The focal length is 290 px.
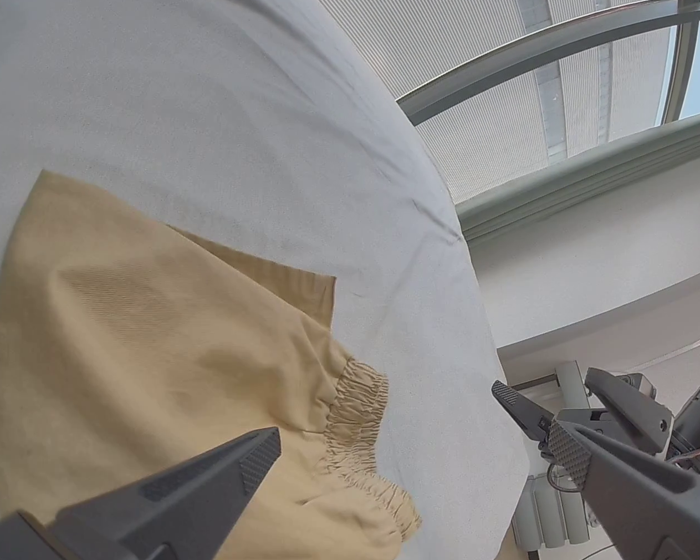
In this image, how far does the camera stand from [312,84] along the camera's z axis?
0.42 m

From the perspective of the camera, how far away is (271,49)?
1.154 ft

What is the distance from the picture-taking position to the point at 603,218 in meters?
1.41

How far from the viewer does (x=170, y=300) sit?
0.13m

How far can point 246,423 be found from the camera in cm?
15.1

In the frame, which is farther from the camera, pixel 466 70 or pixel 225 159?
pixel 466 70

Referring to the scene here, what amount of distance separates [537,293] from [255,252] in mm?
1868

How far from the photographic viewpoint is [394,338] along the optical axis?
0.36 metres

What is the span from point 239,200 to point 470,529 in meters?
0.52

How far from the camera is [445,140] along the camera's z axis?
4.279 ft

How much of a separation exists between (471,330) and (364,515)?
2.119 ft

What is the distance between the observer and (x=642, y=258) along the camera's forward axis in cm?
120.5

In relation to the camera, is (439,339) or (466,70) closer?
(439,339)

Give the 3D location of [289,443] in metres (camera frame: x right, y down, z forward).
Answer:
(-0.042, 0.102, 0.168)

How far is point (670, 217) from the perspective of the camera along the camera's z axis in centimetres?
111.0

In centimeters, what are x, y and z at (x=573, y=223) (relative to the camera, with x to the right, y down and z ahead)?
(147.2, -39.9, 153.4)

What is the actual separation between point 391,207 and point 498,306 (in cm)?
154.5

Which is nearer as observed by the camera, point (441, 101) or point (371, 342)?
point (371, 342)

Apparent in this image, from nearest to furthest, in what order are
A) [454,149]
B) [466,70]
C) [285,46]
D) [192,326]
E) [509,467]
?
[192,326] → [285,46] → [509,467] → [466,70] → [454,149]

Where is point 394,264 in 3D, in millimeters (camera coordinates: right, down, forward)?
(67, -24, 438)

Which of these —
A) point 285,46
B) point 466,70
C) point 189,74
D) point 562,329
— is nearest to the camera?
point 189,74

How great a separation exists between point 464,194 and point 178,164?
1.71m

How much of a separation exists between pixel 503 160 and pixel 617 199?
0.93 m
